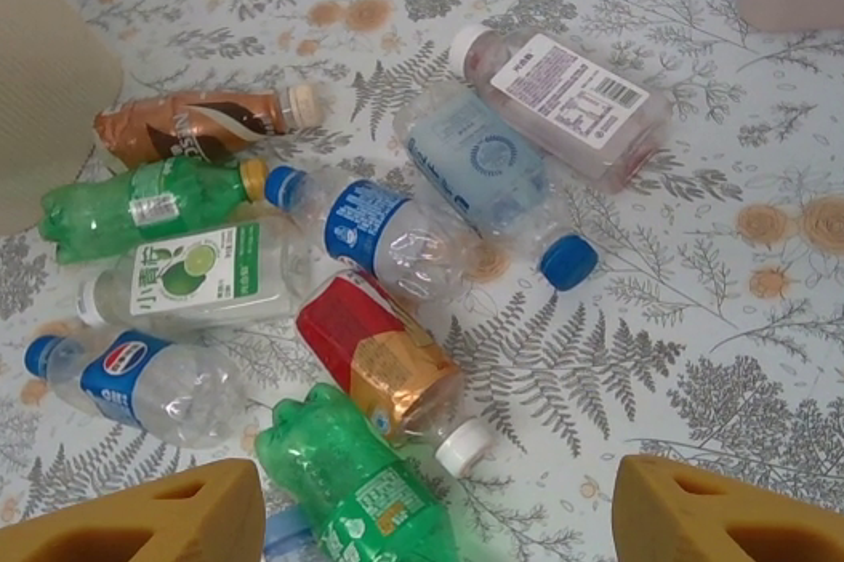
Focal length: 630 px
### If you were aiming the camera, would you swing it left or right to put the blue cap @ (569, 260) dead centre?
right

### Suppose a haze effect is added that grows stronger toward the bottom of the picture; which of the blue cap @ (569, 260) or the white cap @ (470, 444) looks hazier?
the white cap

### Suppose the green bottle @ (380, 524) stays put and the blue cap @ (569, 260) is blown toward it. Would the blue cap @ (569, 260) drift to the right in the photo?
no

